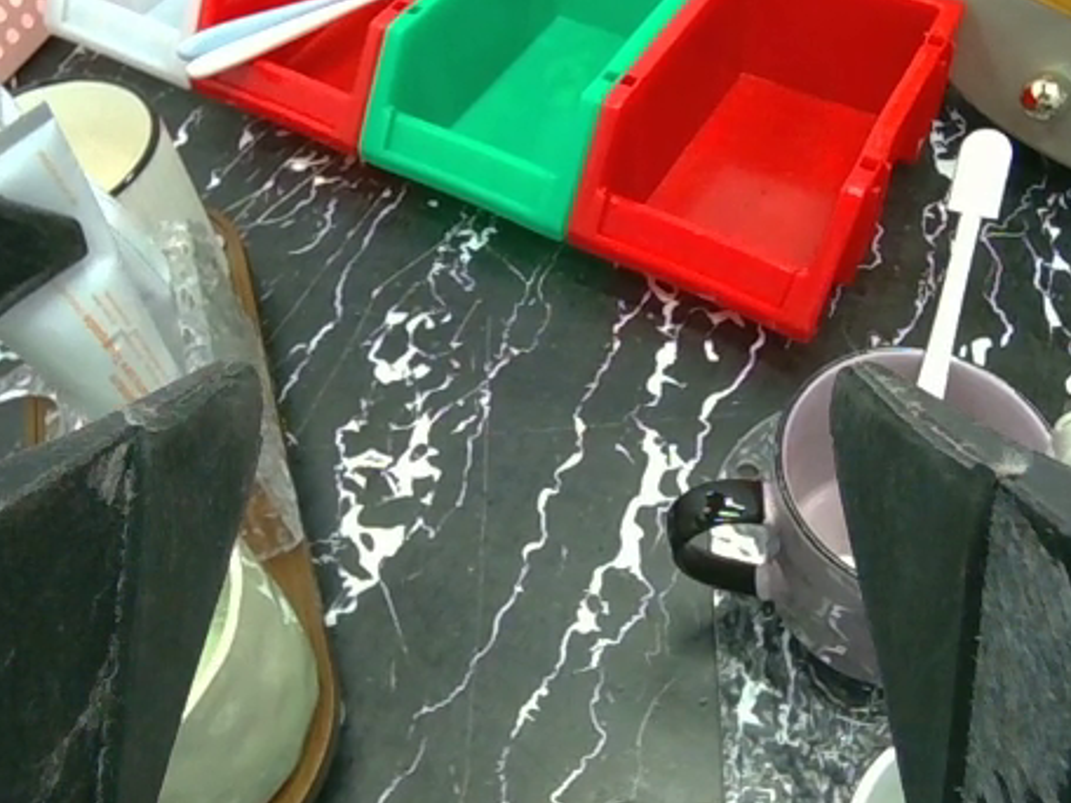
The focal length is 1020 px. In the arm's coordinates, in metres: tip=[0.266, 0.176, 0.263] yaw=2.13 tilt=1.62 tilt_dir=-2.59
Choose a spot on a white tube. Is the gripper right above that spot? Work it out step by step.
White tube: at (76, 329)
Where the gripper would land: below the picture
Offset right in the picture ~ -0.146 m
Offset up in the picture ~ 0.095 m
Picture right, in the arm's axes = (cos(yaw), sin(yaw)) = (cos(2.13), sin(2.13)) = (-0.531, 0.848)
Picture up, in the arm's axes = (-sin(yaw), cos(yaw)) = (-0.848, -0.531)
Move = offset right * picture right + offset up * picture up = -0.146 * (-0.531, 0.848) + 0.095 * (-0.848, -0.531) = (-0.003, -0.174) m
New position = tip + move = (0.266, 0.176) + (-0.003, -0.174) = (0.263, 0.002) m
Distance to move = sqrt((-0.003)**2 + (-0.174)**2) = 0.174 m
Lined up (within 0.02 m)? 0.174 >= 0.02, so no
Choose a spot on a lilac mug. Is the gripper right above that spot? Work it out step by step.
Lilac mug: at (802, 581)
Where the gripper would land: below the picture
Offset right in the picture ~ 0.060 m
Offset up in the picture ~ 0.052 m
Picture right, in the arm's axes = (cos(yaw), sin(yaw)) = (cos(2.13), sin(2.13)) = (-0.531, 0.848)
Picture up, in the arm's axes = (-sin(yaw), cos(yaw)) = (-0.848, -0.531)
Move = offset right * picture right + offset up * picture up = 0.060 * (-0.531, 0.848) + 0.052 * (-0.848, -0.531) = (-0.076, 0.023) m
New position = tip + move = (0.266, 0.176) + (-0.076, 0.023) = (0.190, 0.199) m
Distance to move = sqrt((-0.076)**2 + 0.023**2) = 0.079 m
Lined up (within 0.02 m)? 0.079 >= 0.02, so no
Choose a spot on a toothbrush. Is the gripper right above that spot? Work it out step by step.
Toothbrush: at (982, 170)
Where the gripper would land: below the picture
Offset right in the picture ~ 0.125 m
Offset up in the picture ~ 0.151 m
Picture right, in the arm's axes = (cos(yaw), sin(yaw)) = (cos(2.13), sin(2.13)) = (-0.531, 0.848)
Picture up, in the arm's axes = (-sin(yaw), cos(yaw)) = (-0.848, -0.531)
Move = offset right * picture right + offset up * picture up = 0.125 * (-0.531, 0.848) + 0.151 * (-0.848, -0.531) = (-0.194, 0.026) m
New position = tip + move = (0.266, 0.176) + (-0.194, 0.026) = (0.072, 0.202) m
Distance to move = sqrt((-0.194)**2 + 0.026**2) = 0.196 m
Lined up (within 0.02 m)? 0.196 >= 0.02, so no
